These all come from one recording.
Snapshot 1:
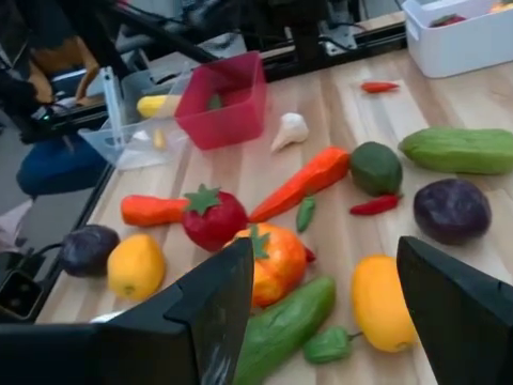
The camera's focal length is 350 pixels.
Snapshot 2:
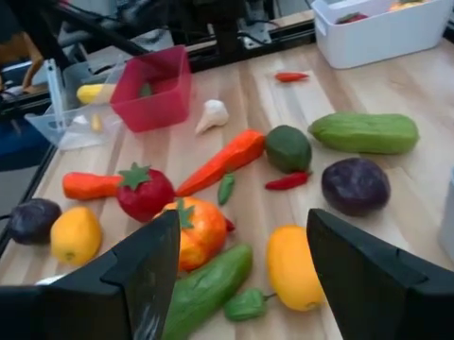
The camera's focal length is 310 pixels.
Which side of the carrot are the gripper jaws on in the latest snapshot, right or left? Right.
